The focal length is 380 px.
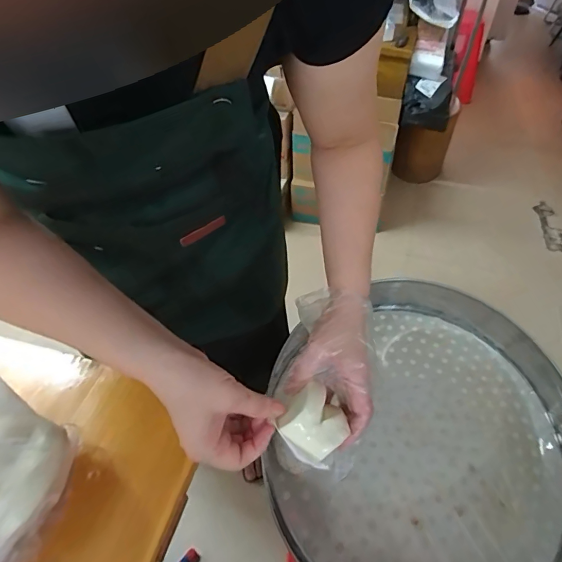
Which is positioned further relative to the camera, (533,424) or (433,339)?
(433,339)

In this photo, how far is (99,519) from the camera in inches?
15.28

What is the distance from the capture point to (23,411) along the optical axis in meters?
0.37

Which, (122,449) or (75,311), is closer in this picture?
(75,311)

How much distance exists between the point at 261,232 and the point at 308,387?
1.002 feet

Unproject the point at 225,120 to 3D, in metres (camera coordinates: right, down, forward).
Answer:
(-0.038, -0.118, 0.277)

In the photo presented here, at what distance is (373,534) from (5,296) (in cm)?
55.6

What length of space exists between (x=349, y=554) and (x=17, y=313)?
52.3 cm

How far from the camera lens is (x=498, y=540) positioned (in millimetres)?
543

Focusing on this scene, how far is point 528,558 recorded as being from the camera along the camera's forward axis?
524 millimetres

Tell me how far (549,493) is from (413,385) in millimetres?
256

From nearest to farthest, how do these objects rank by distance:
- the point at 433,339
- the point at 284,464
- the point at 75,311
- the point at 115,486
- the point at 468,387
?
the point at 75,311 < the point at 115,486 < the point at 284,464 < the point at 468,387 < the point at 433,339

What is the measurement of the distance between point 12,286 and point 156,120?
187 mm

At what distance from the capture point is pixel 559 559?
517mm

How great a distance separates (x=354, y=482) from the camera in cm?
62.7

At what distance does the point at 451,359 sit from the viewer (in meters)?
0.73

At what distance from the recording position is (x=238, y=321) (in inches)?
26.38

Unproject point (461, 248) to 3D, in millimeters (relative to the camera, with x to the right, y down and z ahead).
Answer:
(880, -157, 1712)

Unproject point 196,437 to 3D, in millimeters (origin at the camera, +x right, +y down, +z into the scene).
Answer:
(-63, 124, 336)

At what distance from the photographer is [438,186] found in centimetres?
191.4

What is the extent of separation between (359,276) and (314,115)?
0.569 feet

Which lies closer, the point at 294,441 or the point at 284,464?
the point at 294,441

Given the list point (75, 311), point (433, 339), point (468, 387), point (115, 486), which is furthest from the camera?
point (433, 339)
